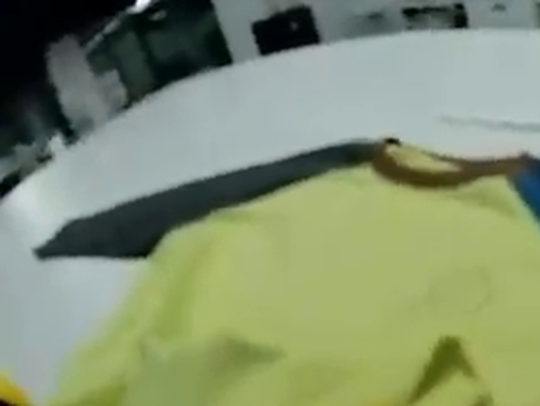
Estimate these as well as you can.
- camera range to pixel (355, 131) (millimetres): 432
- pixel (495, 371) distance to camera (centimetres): 13.0
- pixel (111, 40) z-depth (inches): 202.9
